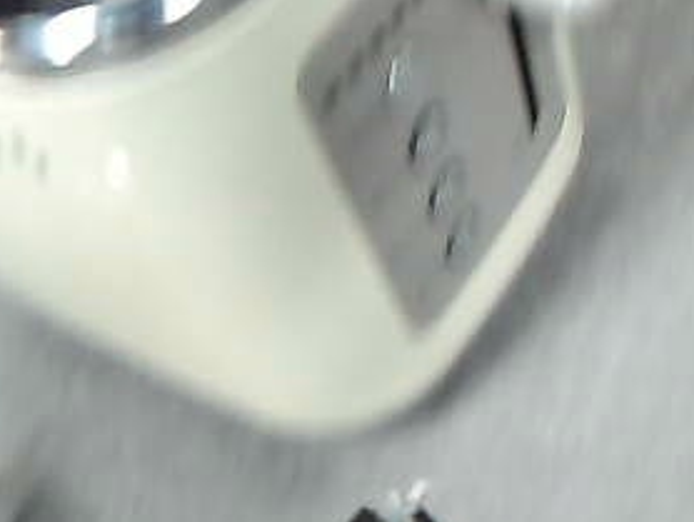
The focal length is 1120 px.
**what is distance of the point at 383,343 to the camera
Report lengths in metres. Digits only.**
0.30

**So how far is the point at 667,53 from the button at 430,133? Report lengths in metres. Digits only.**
0.16

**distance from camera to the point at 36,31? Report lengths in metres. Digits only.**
0.20

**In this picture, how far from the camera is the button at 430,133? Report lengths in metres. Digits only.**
0.26

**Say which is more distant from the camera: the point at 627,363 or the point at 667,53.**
point at 667,53

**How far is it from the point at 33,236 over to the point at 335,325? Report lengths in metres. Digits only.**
0.08

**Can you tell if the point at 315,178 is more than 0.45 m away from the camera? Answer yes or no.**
no

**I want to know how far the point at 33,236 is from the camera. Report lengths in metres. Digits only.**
0.29

